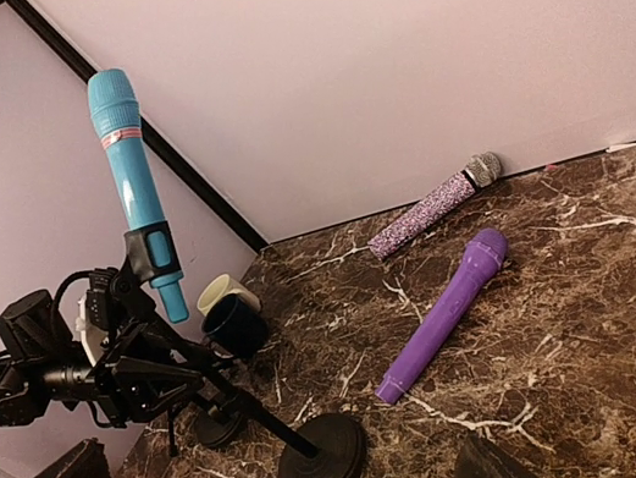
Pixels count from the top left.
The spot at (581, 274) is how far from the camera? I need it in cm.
~37.9 cm.
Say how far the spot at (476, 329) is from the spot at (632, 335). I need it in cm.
~17.4 cm.
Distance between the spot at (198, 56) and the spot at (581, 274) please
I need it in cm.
~69.9 cm.
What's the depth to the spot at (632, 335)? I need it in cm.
~29.4 cm.
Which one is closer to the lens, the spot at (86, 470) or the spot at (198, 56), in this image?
The spot at (86, 470).
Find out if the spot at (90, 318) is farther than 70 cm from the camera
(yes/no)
No.
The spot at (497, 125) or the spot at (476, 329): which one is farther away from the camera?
The spot at (497, 125).
